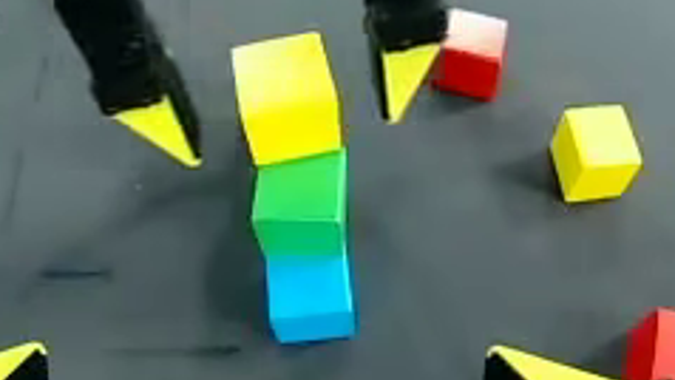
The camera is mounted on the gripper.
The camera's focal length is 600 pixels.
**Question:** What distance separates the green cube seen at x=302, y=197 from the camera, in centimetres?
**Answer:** About 19.7 cm.

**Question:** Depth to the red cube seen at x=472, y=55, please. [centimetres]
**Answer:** About 25.9 cm.

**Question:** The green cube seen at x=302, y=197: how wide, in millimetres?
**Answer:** Around 30 mm, I'd say.

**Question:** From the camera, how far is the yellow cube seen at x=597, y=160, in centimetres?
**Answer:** Looks like 21.7 cm.

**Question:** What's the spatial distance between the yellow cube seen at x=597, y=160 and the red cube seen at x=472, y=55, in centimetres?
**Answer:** About 7.5 cm, straight-line.

